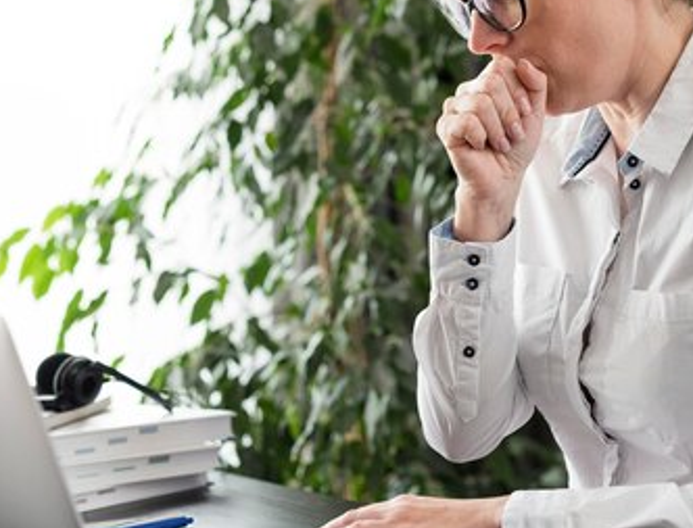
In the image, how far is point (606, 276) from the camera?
1.70m

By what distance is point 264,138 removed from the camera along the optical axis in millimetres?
2855

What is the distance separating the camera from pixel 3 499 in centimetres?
123

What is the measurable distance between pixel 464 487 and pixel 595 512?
5.16 ft

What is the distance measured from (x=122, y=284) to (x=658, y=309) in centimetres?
156

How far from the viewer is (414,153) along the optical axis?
2.76 meters

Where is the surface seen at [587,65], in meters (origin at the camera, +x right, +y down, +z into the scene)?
(0.22, -0.18, 1.67)

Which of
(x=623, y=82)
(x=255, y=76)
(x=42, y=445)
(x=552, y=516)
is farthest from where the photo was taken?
(x=255, y=76)

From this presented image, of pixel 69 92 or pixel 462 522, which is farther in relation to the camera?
pixel 69 92

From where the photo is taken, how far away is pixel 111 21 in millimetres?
3017

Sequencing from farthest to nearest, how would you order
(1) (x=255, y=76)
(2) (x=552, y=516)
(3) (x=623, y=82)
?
(1) (x=255, y=76)
(3) (x=623, y=82)
(2) (x=552, y=516)

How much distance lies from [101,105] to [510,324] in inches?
55.5

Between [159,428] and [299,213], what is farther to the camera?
[299,213]

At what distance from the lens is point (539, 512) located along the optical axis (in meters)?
1.40

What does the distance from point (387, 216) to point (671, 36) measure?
1.62 m

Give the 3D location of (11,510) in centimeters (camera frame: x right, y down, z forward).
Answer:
(-23, 17, 122)

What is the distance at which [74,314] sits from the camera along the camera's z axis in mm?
2731

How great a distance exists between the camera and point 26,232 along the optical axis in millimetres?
2725

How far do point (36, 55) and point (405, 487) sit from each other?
3.04 feet

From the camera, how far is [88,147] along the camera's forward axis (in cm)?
298

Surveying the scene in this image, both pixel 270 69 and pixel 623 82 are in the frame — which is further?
pixel 270 69

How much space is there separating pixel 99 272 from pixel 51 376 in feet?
4.21

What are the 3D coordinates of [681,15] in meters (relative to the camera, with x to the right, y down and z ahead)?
(0.32, -0.24, 1.72)
